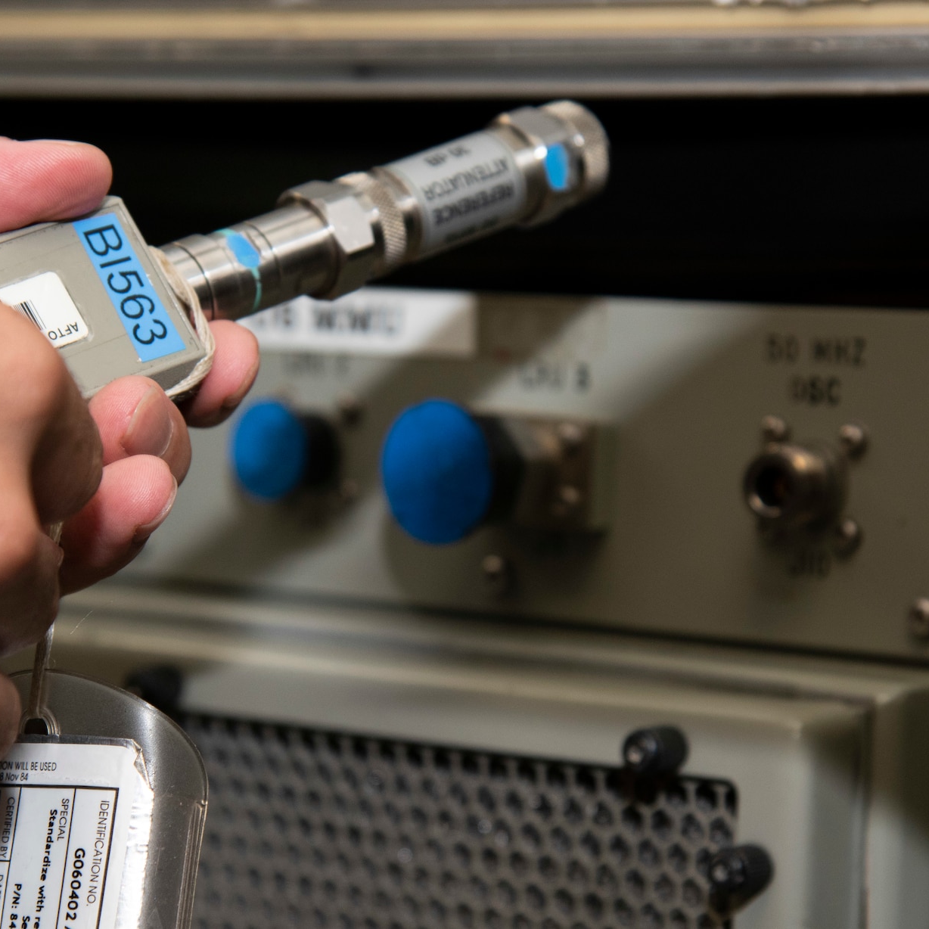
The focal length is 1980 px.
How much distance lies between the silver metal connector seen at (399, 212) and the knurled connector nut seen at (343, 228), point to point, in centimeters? 1.2 centimeters
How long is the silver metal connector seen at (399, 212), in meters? 0.079 meters
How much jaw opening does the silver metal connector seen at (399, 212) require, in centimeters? 1.8 centimeters
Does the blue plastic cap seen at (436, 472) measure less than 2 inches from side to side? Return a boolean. true
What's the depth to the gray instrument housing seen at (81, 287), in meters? 0.327 meters
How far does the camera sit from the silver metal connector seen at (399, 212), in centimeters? 35.6 centimeters
